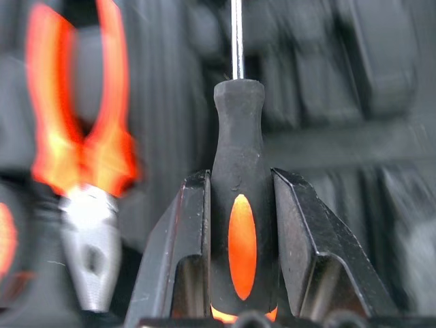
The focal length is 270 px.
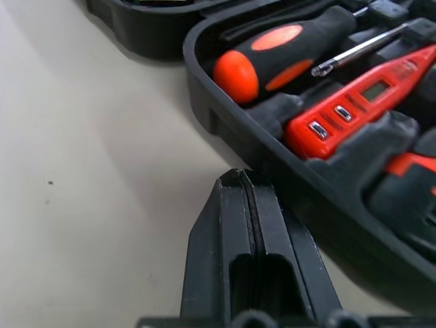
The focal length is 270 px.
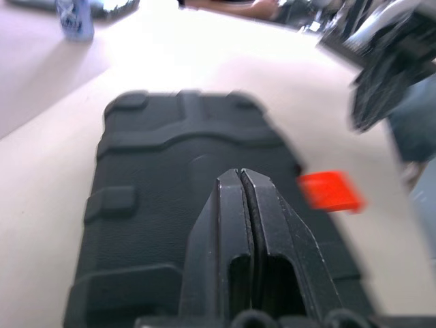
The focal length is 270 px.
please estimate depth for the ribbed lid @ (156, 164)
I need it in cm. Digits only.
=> 13.8
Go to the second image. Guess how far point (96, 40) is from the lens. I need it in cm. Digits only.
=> 14.5
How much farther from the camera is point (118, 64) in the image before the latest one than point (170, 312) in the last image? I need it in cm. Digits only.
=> 5.1
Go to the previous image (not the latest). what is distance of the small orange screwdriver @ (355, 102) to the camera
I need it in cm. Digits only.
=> 10.4
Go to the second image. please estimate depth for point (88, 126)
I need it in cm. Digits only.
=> 11.2
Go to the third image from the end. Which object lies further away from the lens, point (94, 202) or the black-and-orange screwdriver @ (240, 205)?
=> point (94, 202)
